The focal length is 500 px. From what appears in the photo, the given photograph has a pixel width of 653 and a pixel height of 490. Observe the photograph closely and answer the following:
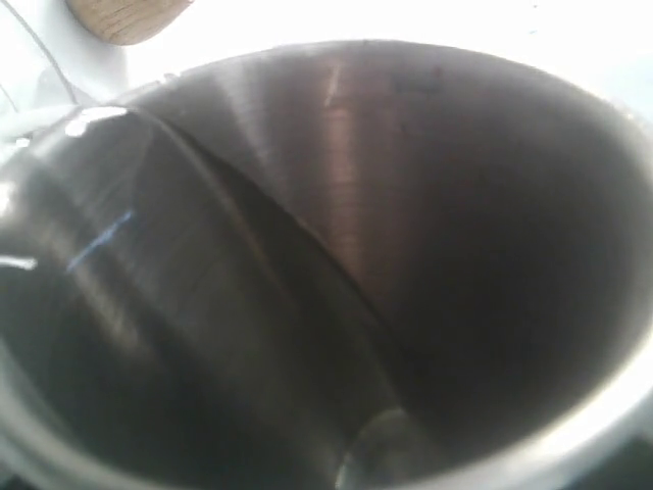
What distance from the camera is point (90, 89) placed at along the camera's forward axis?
0.36 meters

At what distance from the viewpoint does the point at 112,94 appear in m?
0.38

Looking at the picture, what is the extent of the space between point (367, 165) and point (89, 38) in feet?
1.10

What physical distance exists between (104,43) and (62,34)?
43mm

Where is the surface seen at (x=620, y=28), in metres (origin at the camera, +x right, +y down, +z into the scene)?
(0.325, -0.215, 0.558)

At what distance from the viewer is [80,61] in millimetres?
364

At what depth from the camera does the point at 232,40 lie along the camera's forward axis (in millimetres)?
652

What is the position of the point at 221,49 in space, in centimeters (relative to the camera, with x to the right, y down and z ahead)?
(-12.5, -21.0, 61.1)

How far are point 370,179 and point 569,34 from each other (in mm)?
541

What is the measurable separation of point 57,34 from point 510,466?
1.295 feet

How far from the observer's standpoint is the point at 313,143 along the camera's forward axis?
0.14m

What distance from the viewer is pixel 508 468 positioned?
5.7cm

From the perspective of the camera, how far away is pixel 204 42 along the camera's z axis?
0.57 m

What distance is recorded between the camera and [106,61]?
0.39 meters

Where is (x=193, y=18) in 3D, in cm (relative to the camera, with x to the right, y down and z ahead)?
(-14.8, -22.9, 57.0)

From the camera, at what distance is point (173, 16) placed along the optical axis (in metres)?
0.39
